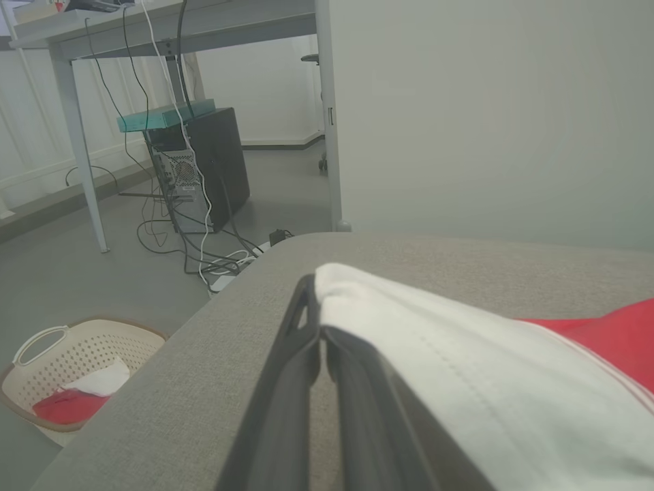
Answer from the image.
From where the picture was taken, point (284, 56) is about 2753 millimeters away.
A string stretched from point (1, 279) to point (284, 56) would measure 2412 millimeters.
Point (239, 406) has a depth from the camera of 243 millimeters.
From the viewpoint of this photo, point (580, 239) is 658 millimeters away.
